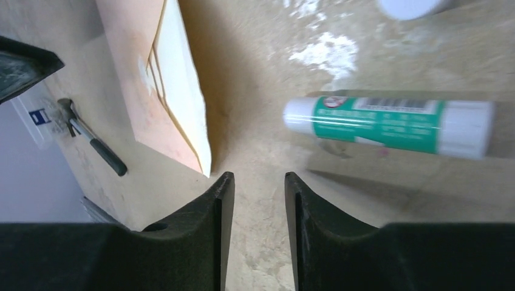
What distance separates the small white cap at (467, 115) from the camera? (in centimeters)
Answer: 8.2 centimeters
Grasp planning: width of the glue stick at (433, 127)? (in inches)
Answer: 0.7 inches
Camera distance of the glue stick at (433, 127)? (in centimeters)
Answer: 8.7 centimeters
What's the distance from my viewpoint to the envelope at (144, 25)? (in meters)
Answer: 0.198 meters
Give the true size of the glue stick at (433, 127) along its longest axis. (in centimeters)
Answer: 7.7 centimeters
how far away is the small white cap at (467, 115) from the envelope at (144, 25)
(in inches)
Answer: 8.3 inches
